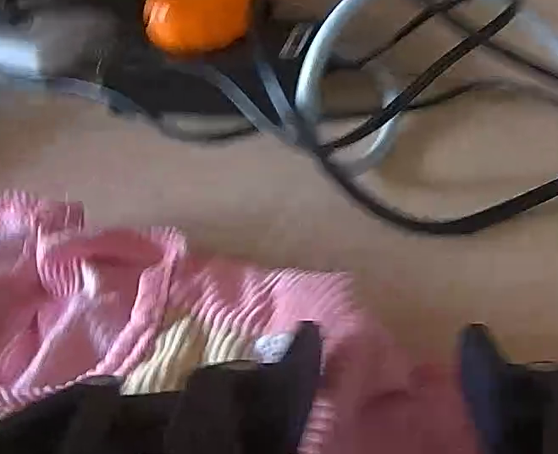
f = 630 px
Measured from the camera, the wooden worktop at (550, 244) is 0.223 m away.
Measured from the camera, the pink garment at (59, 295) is 0.219 m away.
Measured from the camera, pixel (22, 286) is 0.224 m away.
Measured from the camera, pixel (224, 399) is 0.088 m away.
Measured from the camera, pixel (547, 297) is 0.207 m away.
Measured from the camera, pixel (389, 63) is 0.302 m away.
